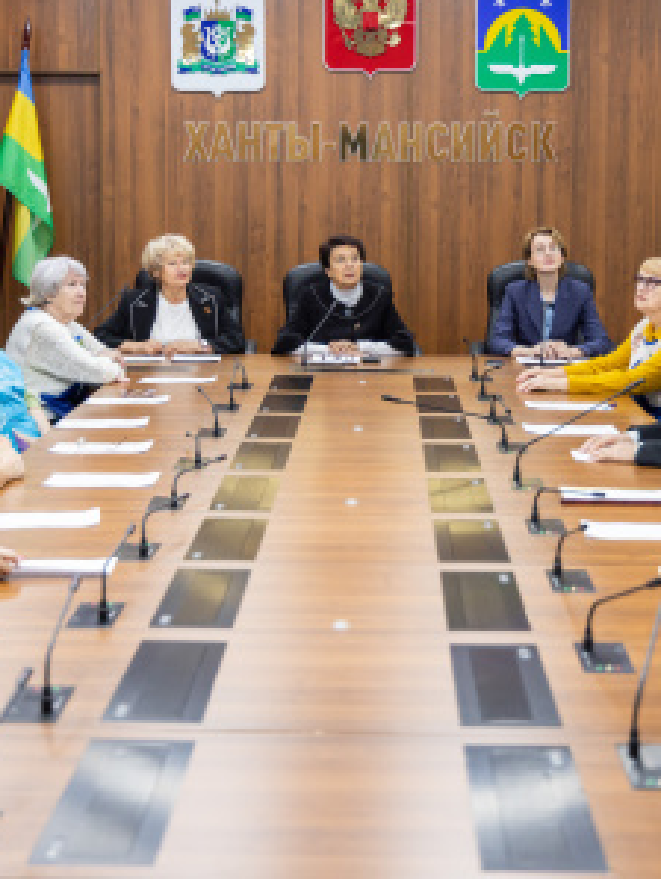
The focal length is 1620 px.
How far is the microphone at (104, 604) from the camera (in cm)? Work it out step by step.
Edge pixels: (135, 525), (75, 627)
True span across the view ≈ 22.6 cm
Span in the image = √((135 − 75)² + (627 − 525)²) = 118 px
Distance = focal length × true span / span in the image = 1620 × 22.6 / 118 = 310.3 cm
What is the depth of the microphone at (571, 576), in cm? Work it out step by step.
Edge pixels: (565, 529), (573, 592)
True span across the view ≈ 13.3 cm
Span in the image = √((573 − 565)² + (592 − 529)²) = 64 px
Distance = focal length × true span / span in the image = 1620 × 13.3 / 64 = 336.7 cm
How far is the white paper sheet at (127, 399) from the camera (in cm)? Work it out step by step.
Edge pixels: (86, 399), (170, 398)
True span across the view ≈ 31.6 cm
Span in the image = √((170 − 86)² + (399 − 398)²) = 84 px
Distance = focal length × true span / span in the image = 1620 × 31.6 / 84 = 609.4 cm
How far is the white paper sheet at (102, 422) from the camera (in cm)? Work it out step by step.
Edge pixels: (55, 424), (149, 422)
True span across the view ≈ 32.0 cm
Span in the image = √((149 − 55)² + (424 − 422)²) = 94 px
Distance = focal length × true span / span in the image = 1620 × 32.0 / 94 = 551.5 cm
